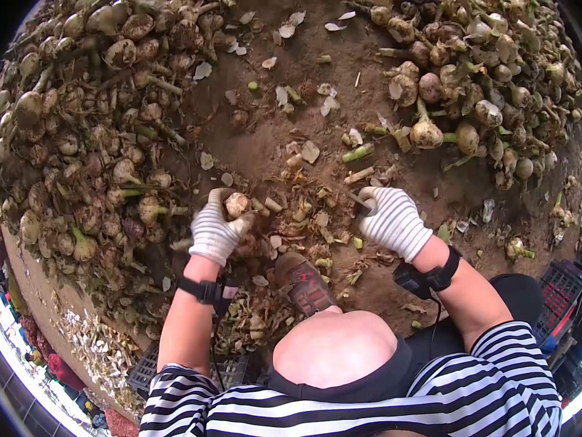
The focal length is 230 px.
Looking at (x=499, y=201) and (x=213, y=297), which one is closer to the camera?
(x=213, y=297)

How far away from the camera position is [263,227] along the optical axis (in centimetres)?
45.9

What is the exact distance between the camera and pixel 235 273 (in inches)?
19.07

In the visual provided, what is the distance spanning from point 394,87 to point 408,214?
0.787 ft

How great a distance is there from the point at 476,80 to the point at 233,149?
1.667 feet

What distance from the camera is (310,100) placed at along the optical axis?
386mm

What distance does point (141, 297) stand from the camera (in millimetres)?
553

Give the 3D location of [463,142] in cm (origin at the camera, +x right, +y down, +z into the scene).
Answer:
(32.9, -15.0, 31.8)

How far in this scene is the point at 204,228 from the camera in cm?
32.9

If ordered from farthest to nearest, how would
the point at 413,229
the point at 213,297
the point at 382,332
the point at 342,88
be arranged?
the point at 342,88
the point at 213,297
the point at 413,229
the point at 382,332

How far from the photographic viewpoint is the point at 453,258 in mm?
233

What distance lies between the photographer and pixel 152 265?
0.529m

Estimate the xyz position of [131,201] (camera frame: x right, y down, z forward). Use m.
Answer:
(-0.367, -0.041, 0.419)

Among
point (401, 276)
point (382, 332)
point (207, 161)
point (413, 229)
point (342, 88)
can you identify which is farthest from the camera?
point (207, 161)

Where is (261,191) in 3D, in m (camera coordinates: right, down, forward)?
(-0.058, -0.053, 0.432)

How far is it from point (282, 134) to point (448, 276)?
14.28 inches

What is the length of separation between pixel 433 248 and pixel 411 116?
0.878ft

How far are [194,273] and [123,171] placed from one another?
27.3cm

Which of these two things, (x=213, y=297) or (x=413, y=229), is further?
(x=213, y=297)

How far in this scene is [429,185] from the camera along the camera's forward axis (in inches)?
15.83

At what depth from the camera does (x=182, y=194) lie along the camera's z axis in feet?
1.470

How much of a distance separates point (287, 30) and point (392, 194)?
1.206ft

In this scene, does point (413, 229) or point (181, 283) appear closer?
point (413, 229)
